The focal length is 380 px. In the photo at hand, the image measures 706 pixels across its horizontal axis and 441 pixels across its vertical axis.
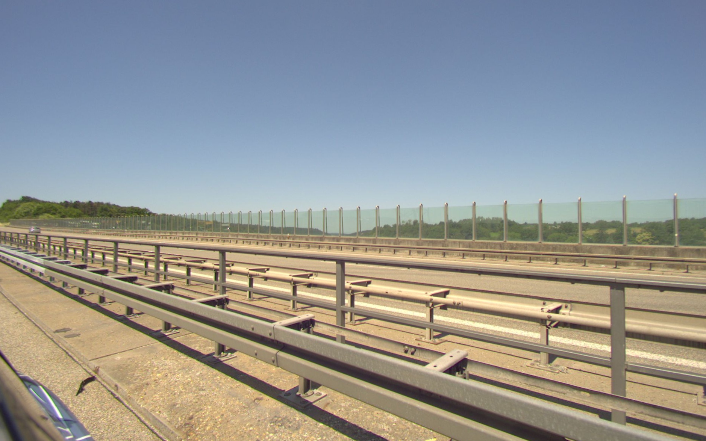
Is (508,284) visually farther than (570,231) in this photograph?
No

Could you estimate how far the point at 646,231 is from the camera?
18650 millimetres

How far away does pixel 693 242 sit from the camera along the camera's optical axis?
1739 cm

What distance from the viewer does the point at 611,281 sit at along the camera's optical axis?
1336 cm

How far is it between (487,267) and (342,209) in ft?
50.4

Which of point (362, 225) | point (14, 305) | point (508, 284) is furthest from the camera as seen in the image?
point (362, 225)

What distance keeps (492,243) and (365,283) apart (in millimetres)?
14595

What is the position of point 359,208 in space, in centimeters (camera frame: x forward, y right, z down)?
(3103, 58, -97)

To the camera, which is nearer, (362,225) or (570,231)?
(570,231)

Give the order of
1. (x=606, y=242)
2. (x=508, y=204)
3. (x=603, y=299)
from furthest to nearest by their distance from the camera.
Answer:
(x=508, y=204) > (x=606, y=242) > (x=603, y=299)

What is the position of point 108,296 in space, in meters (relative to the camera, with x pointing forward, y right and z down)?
(7.42, -4.86, 1.46)

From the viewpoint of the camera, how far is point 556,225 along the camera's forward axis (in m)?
21.1

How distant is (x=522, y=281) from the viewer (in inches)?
519

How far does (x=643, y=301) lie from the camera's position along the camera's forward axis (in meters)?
9.06

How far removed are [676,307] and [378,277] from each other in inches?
327

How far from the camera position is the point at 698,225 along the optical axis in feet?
57.2

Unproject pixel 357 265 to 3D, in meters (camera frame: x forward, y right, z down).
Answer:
(18.96, 0.21, 2.19)

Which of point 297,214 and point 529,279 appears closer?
point 529,279

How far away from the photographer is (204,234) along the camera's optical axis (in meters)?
48.3

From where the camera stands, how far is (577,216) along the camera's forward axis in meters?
20.5

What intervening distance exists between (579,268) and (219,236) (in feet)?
125

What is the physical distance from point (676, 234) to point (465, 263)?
32.4ft

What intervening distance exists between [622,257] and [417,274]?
10.7 m
